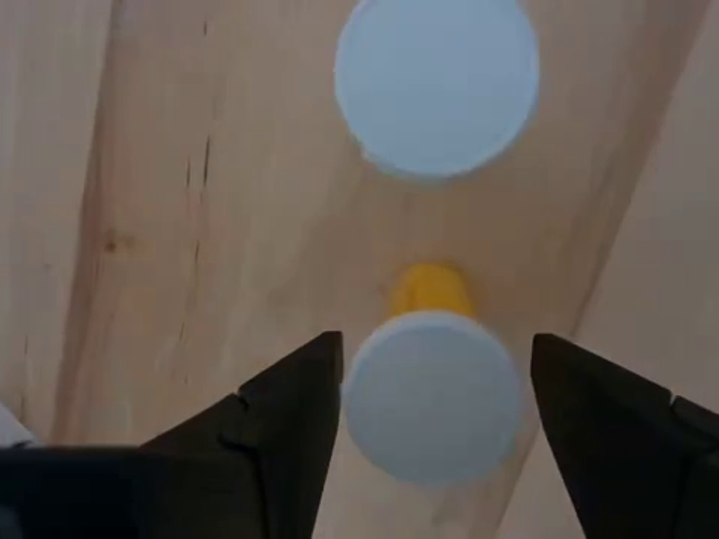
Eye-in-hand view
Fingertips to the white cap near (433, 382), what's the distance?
34 millimeters
